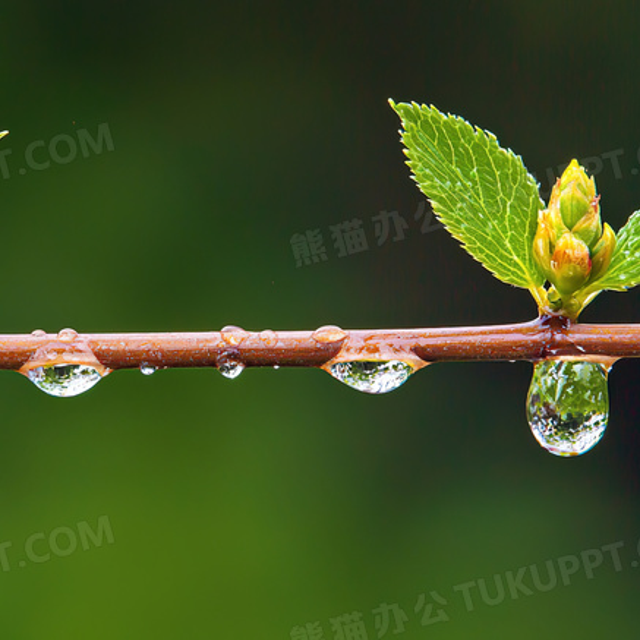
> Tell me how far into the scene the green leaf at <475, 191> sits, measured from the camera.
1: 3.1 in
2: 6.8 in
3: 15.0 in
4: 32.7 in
1
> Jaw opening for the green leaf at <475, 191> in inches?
0.2 in.
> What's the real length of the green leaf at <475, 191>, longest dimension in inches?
0.4 in.
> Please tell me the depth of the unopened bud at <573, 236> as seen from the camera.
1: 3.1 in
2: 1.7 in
1
